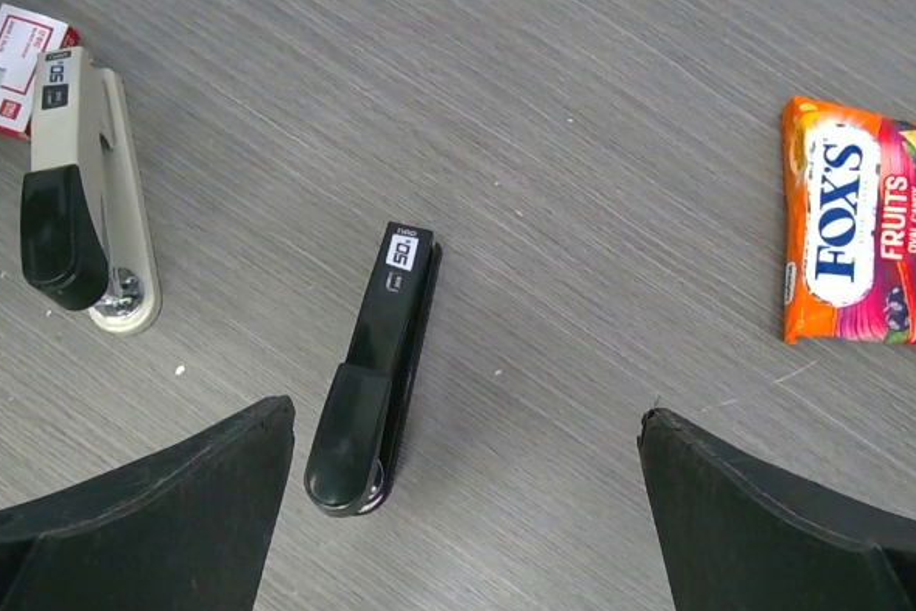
forward distance from fingertips along the gripper's pointing direction to the orange snack packet:
18.7 centimetres
measured fingertip distance to the black stapler located at (365, 414):
12.7 centimetres
the orange snack packet side relative to gripper (left/right):
right
